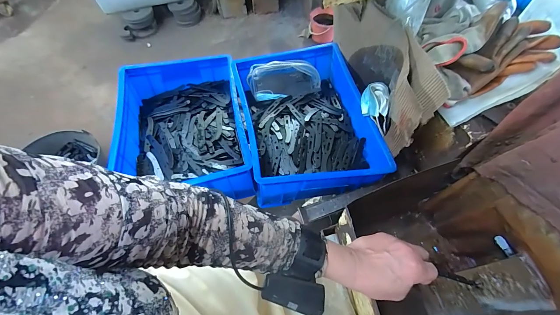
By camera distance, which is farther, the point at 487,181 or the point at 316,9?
the point at 316,9

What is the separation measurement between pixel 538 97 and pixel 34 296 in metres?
0.573

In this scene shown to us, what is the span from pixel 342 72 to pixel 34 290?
748 mm

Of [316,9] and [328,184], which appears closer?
[328,184]

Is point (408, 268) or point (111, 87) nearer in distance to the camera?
point (408, 268)

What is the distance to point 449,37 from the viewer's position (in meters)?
0.457

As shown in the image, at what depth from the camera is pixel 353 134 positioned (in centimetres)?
68.3

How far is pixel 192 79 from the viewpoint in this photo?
78.2 centimetres

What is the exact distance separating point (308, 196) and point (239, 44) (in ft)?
5.686

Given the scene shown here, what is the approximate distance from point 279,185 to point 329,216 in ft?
0.440

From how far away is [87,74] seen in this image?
6.148 feet

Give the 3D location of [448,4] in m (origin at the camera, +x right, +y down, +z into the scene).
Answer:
(0.321, -0.292, 0.501)

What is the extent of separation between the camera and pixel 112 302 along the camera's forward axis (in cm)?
18.6

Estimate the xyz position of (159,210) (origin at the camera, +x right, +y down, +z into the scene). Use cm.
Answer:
(-11.1, 4.9, 24.1)

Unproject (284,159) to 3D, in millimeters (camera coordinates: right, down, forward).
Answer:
(11, 6, 651)

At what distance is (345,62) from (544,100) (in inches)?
17.80

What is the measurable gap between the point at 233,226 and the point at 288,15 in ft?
7.122

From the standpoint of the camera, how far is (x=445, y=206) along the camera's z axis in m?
0.519

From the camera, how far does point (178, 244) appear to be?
264 millimetres

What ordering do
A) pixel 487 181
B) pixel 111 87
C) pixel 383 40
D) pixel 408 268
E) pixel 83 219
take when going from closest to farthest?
pixel 83 219, pixel 408 268, pixel 487 181, pixel 383 40, pixel 111 87

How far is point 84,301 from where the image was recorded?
172 mm

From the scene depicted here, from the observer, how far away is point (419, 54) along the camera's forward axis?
1.449 feet

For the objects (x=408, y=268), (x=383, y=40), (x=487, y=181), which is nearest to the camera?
(x=408, y=268)
